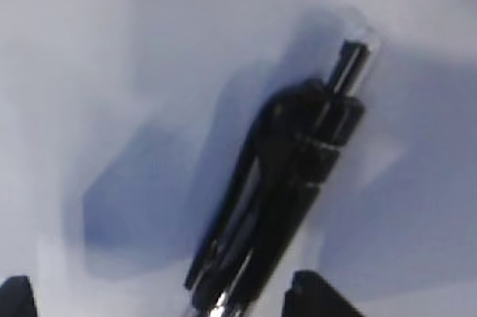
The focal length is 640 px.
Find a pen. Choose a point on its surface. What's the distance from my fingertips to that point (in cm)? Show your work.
Where the fingertips would meet: at (154, 291), depth ≈ 12.1 cm
Pen: at (302, 129), depth ≈ 10.9 cm
Forward = object depth - fingertip depth = 10.9 - 12.1 = -1.2 cm
Right of the fingertips ≈ 2.5 cm
Down from the fingertips ≈ -3.0 cm
Straight-line distance = √(forward² + right² + down²) = √((-1.2)² + 2.5² + (-3.0)²) = 4.1 cm
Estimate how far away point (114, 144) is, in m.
0.125
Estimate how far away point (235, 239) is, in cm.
12.0
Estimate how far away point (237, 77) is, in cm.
11.6
